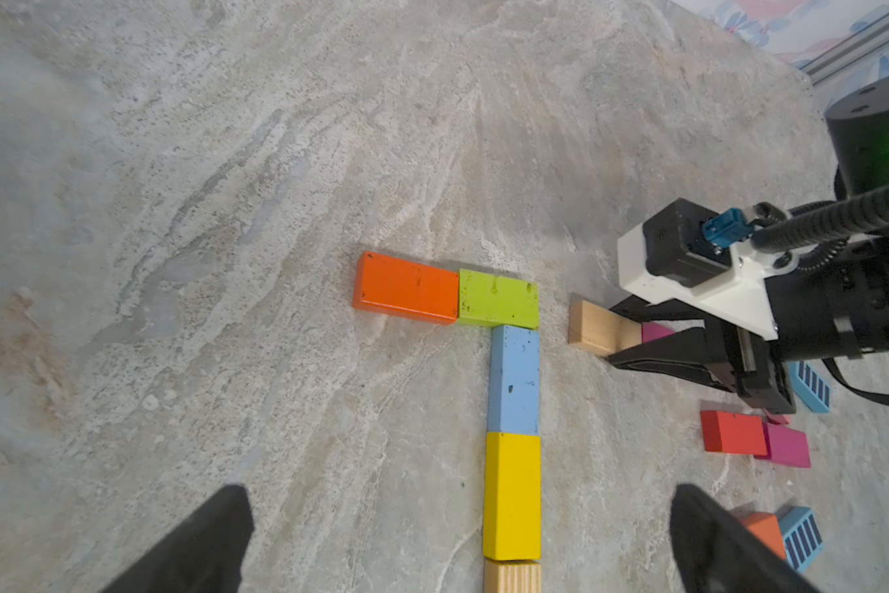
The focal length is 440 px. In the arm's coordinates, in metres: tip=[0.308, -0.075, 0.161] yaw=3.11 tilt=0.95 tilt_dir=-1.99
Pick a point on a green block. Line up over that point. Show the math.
Green block: pixel (495, 300)
Spot straight below the gripper: (321, 468)
Error right in the image ≈ 0.093 m
Error up in the image ≈ 0.089 m
Image right, in the arm's axes = (cos(yaw), sin(yaw)) = (cos(3.11), sin(3.11)) = (-1.000, 0.032)
Image up, in the arm's axes = (-sin(yaw), cos(yaw)) = (-0.032, -1.000)
Move = error right * image right + error up * image up = 0.093 * (-1.000, 0.032) + 0.089 * (-0.032, -1.000) = (-0.096, -0.086) m
New position = tip + move = (0.308, -0.075) + (-0.096, -0.086) = (0.212, -0.161) m
Distance to move = sqrt((-0.096)^2 + (-0.086)^2) = 0.129 m
Lined up before moving (within 0.02 m)? 0.129 >= 0.02, so no
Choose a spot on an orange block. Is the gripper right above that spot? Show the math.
Orange block: pixel (403, 289)
Spot straight below the gripper: (321, 468)
Error right in the image ≈ 0.032 m
Error up in the image ≈ 0.088 m
Image right, in the arm's axes = (cos(yaw), sin(yaw)) = (cos(3.11), sin(3.11)) = (-1.000, 0.032)
Image up, in the arm's axes = (-sin(yaw), cos(yaw)) = (-0.032, -1.000)
Move = error right * image right + error up * image up = 0.032 * (-1.000, 0.032) + 0.088 * (-0.032, -1.000) = (-0.035, -0.087) m
New position = tip + move = (0.308, -0.075) + (-0.035, -0.087) = (0.273, -0.162) m
Distance to move = sqrt((-0.035)^2 + (-0.087)^2) = 0.094 m
Lined up (within 0.02 m)? 0.094 >= 0.02, so no
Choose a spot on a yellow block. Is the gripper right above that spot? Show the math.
Yellow block: pixel (513, 453)
Spot straight below the gripper: (321, 468)
Error right in the image ≈ 0.105 m
Error up in the image ≈ 0.006 m
Image right, in the arm's axes = (cos(yaw), sin(yaw)) = (cos(3.11), sin(3.11)) = (-1.000, 0.032)
Image up, in the arm's axes = (-sin(yaw), cos(yaw)) = (-0.032, -1.000)
Move = error right * image right + error up * image up = 0.105 * (-1.000, 0.032) + 0.006 * (-0.032, -1.000) = (-0.105, -0.003) m
New position = tip + move = (0.308, -0.075) + (-0.105, -0.003) = (0.203, -0.078) m
Distance to move = sqrt((-0.105)^2 + (-0.003)^2) = 0.105 m
Lined up (within 0.02 m)? 0.105 >= 0.02, so no
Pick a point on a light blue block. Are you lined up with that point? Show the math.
Light blue block: pixel (517, 344)
Spot straight below the gripper: (321, 468)
Error right in the image ≈ 0.110 m
Error up in the image ≈ 0.065 m
Image right, in the arm's axes = (cos(yaw), sin(yaw)) = (cos(3.11), sin(3.11)) = (-1.000, 0.032)
Image up, in the arm's axes = (-sin(yaw), cos(yaw)) = (-0.032, -1.000)
Move = error right * image right + error up * image up = 0.110 * (-1.000, 0.032) + 0.065 * (-0.032, -1.000) = (-0.112, -0.061) m
New position = tip + move = (0.308, -0.075) + (-0.112, -0.061) = (0.196, -0.136) m
Distance to move = sqrt((-0.112)^2 + (-0.061)^2) = 0.128 m
Lined up (within 0.02 m)? 0.128 >= 0.02, so no
